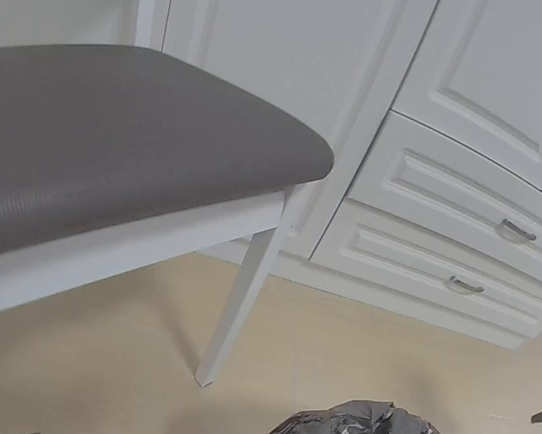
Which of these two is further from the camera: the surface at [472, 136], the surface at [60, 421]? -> the surface at [472, 136]
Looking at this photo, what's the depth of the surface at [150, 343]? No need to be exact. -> approximately 22 in
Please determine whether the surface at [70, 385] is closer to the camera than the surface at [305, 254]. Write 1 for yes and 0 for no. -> 1
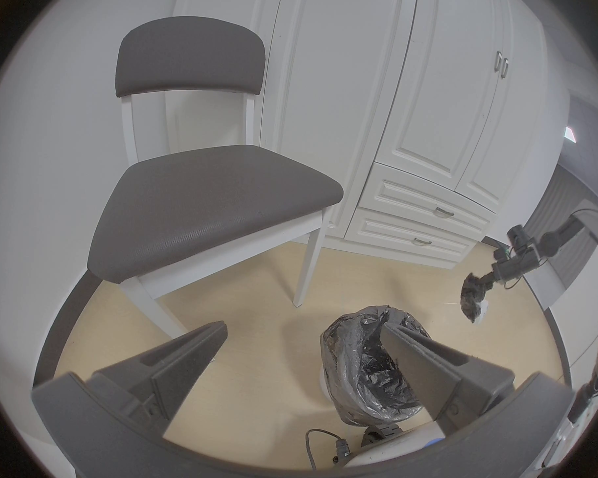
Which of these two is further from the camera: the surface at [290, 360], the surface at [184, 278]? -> the surface at [290, 360]
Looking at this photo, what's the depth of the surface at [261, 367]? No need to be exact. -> approximately 16 in
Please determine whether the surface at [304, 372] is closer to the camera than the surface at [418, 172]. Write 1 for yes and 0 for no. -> 1
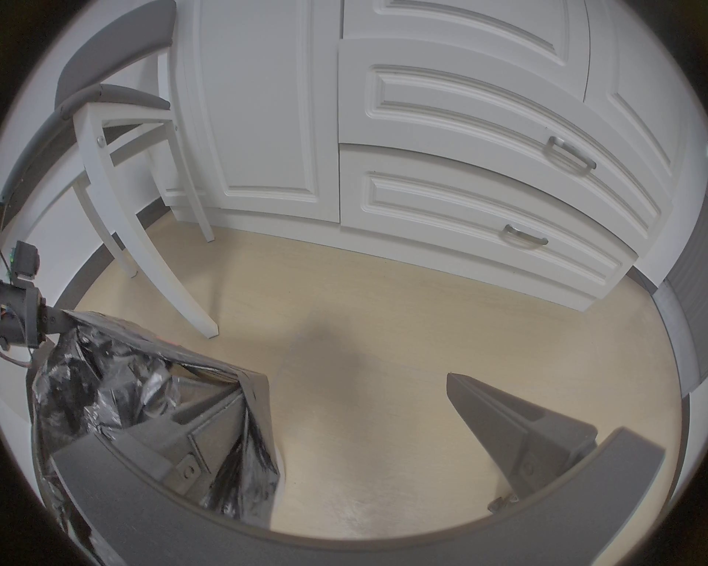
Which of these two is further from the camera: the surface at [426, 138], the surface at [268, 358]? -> the surface at [268, 358]
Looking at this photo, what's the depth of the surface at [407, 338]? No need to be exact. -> approximately 13 in
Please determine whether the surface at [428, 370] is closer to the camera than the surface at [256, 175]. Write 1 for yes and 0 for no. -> 1
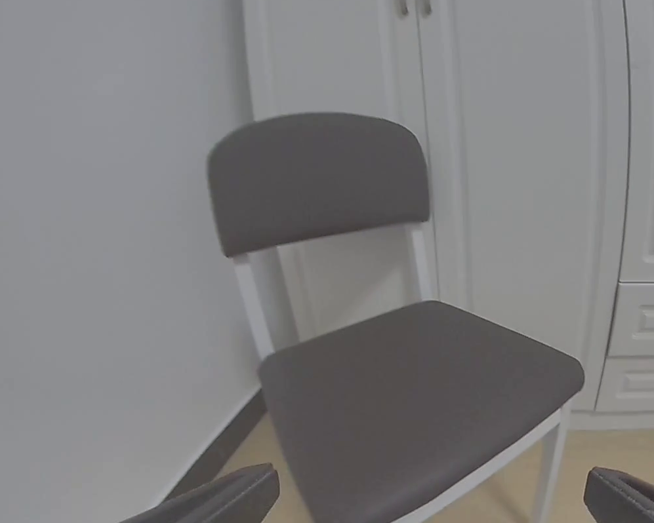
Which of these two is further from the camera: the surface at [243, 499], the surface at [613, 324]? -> the surface at [613, 324]
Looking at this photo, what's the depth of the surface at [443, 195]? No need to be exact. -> approximately 26 in
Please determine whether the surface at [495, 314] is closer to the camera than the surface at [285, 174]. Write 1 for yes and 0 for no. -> 0
